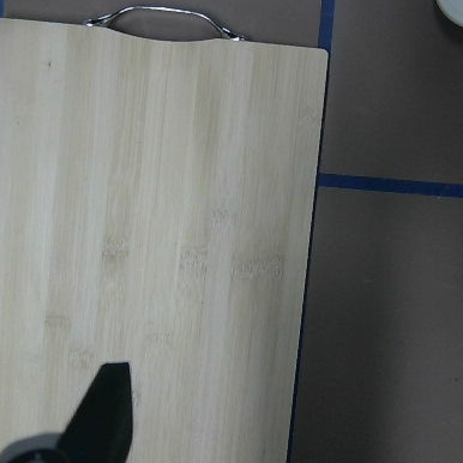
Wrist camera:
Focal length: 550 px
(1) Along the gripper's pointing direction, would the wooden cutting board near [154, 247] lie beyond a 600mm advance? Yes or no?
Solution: No.
